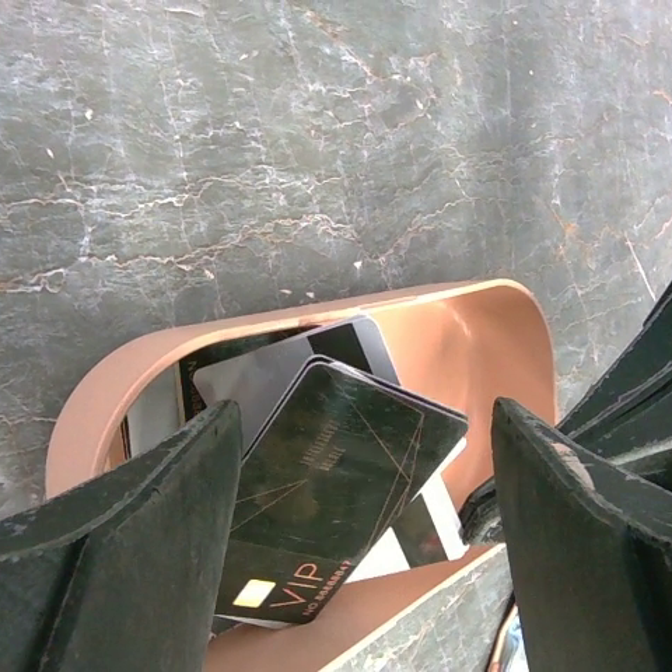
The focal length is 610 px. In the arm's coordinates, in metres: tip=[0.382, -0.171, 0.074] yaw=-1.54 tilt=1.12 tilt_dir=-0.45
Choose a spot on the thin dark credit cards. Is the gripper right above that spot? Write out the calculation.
Thin dark credit cards: at (336, 490)
Spot straight below the gripper: (354, 412)
Error right in the image ≈ 0.003 m
Error up in the image ≈ -0.021 m
Image right, in the arm's axes = (cos(yaw), sin(yaw)) = (cos(-1.54), sin(-1.54)) = (0.031, -1.000)
Image up, in the arm's axes = (-sin(yaw), cos(yaw)) = (1.000, 0.031)
Move = error right × image right + error up × image up = 0.003 × (0.031, -1.000) + (-0.021) × (1.000, 0.031) = (-0.021, -0.004) m
New position = tip + move = (0.382, -0.171) + (-0.021, -0.004) = (0.361, -0.175) m
Length of the move = √((-0.021)² + (-0.004)²) = 0.021 m
Lined up (within 0.02 m)? 0.021 ≥ 0.02, so no
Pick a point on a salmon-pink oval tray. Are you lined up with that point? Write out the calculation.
Salmon-pink oval tray: at (483, 329)
Spot straight below the gripper: (354, 412)
Error right in the image ≈ 0.116 m
Error up in the image ≈ 0.026 m
Image right, in the arm's axes = (cos(yaw), sin(yaw)) = (cos(-1.54), sin(-1.54)) = (0.031, -1.000)
Image up, in the arm's axes = (-sin(yaw), cos(yaw)) = (1.000, 0.031)
Move = error right × image right + error up × image up = 0.116 × (0.031, -1.000) + 0.026 × (1.000, 0.031) = (0.030, -0.115) m
New position = tip + move = (0.382, -0.171) + (0.030, -0.115) = (0.412, -0.286) m
Length of the move = √(0.030² + (-0.115)²) = 0.119 m
Lined up (within 0.02 m)? 0.119 ≥ 0.02, so no
